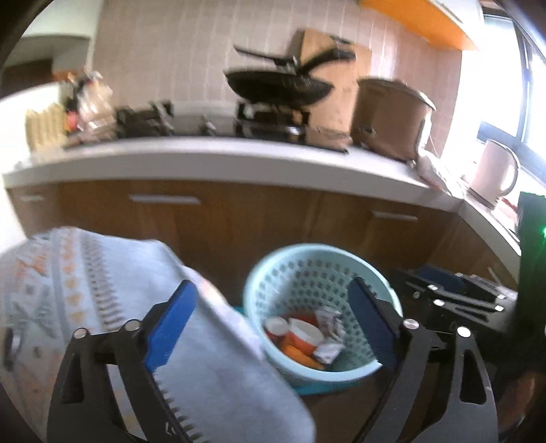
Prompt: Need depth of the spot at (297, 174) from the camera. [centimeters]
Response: 34.2 centimeters

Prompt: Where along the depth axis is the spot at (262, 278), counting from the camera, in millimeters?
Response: 351 millimeters

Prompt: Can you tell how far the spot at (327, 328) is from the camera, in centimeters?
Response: 40.6 centimeters

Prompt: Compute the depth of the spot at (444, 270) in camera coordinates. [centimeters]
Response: 15.9 centimeters

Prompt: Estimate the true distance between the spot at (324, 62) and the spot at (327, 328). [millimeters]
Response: 515 millimeters

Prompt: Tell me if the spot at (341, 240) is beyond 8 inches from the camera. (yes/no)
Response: Yes

